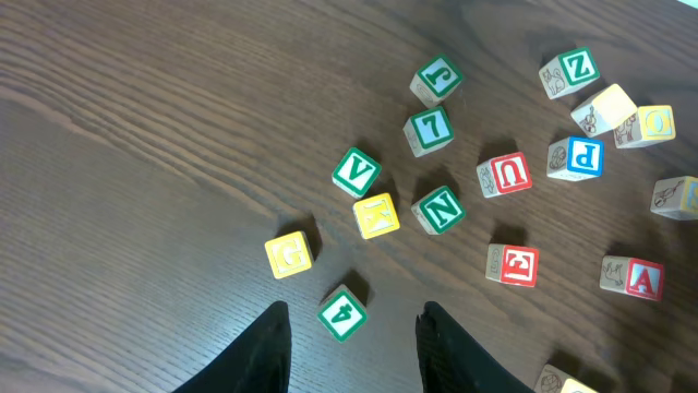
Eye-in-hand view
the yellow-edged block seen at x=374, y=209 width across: 3.0 cm
